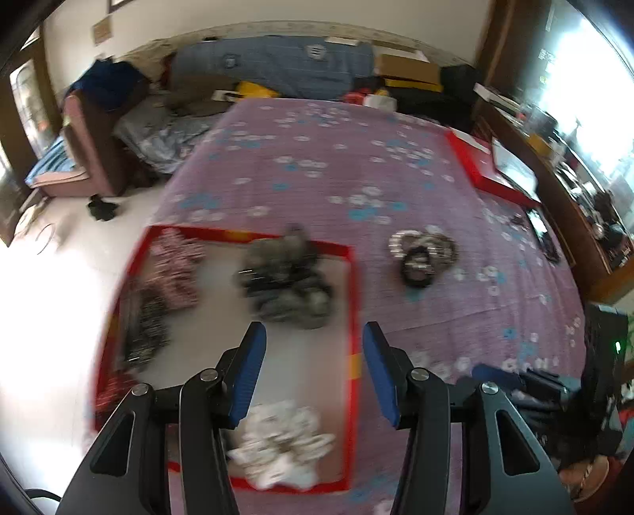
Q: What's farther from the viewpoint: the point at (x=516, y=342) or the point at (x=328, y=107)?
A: The point at (x=328, y=107).
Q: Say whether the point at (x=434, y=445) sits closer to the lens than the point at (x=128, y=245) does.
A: Yes.
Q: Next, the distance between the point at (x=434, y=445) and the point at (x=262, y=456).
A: 171 mm.
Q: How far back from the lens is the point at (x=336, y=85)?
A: 1214 mm.
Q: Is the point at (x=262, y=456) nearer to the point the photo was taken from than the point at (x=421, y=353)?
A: Yes.
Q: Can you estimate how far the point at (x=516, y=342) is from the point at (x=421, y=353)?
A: 181 mm.
